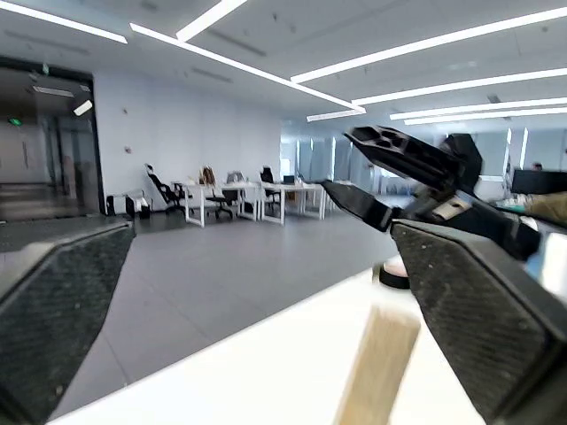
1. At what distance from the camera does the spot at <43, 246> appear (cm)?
6.3 cm.
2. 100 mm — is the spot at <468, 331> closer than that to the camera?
Yes.
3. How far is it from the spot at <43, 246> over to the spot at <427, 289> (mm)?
99 mm.
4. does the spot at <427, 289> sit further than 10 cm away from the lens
No.
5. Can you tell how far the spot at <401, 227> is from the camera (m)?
0.089 m.
